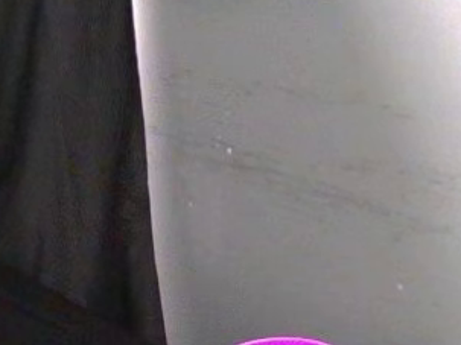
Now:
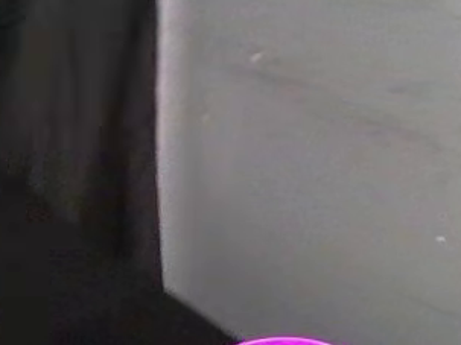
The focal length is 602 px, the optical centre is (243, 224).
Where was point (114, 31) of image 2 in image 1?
[107, 139]
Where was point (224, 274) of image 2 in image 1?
[222, 339]
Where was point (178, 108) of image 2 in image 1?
[167, 197]
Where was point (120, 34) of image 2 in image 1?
[113, 141]
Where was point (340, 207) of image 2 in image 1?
[315, 269]
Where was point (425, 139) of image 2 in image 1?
[376, 205]
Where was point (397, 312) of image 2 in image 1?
out of view
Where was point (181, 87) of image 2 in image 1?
[168, 179]
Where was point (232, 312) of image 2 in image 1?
out of view
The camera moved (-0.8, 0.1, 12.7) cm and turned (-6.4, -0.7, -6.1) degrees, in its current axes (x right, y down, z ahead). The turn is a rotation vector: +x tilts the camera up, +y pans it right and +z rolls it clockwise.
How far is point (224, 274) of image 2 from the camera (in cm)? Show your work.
Match in image 1: (222, 339)
Lens distortion: small
With the camera's turn undone = (222, 339) rotated by (6.4, 0.7, 6.1) degrees = (221, 268)
Parallax in y = 268 - 274 = -6 px, too small to triangulate
Depth by eye ~ 97.5 cm
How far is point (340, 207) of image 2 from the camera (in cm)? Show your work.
Match in image 1: (315, 269)
Lens distortion: small
With the camera's turn undone = (315, 269) rotated by (6.4, 0.7, 6.1) degrees = (321, 210)
Parallax in x = 321 - 340 = -19 px
Pixels from centre = 321 - 243 = 78 px
Depth = (focal length * move right - pixels from centre * move ahead) / parallax = (602 * (-0.8) - 78 * 12.7) / (-19) = (-481.6 - 990.6) / (-19) = -1472.2 / (-19) = 77.5 cm
